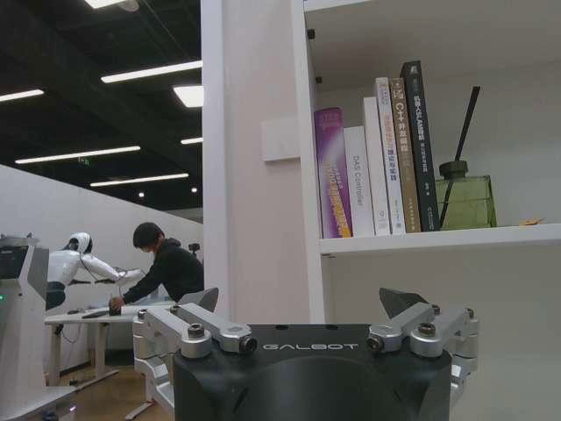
nearer to lens (point <97, 353> / point <176, 62>): point <97, 353>
viewer distance to point <38, 220> (feet): 12
range to point <17, 316> (feet): 7
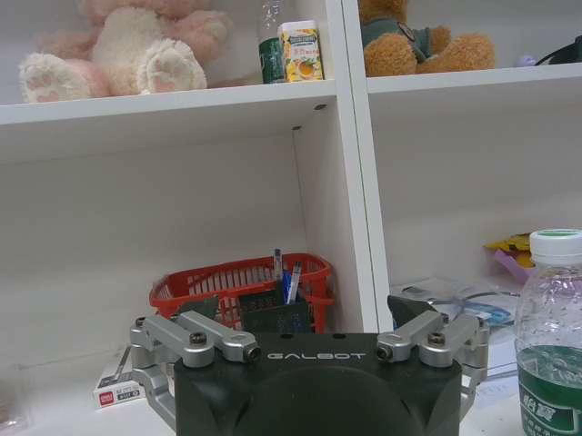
nearer to lens (point <138, 127> / point <213, 235>): point <138, 127>
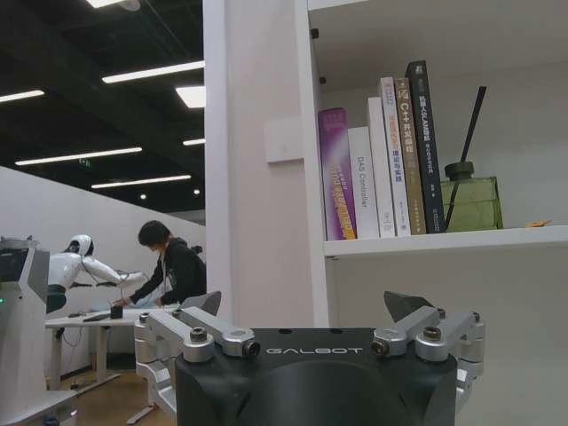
nearer to lens (point <20, 90> / point <387, 253>): point <387, 253>
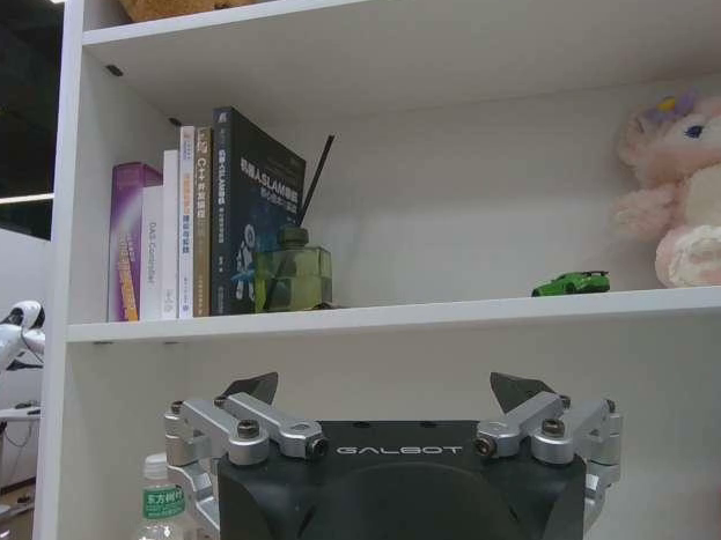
nearer to lens (point <198, 316> / point <536, 130>): point <198, 316>
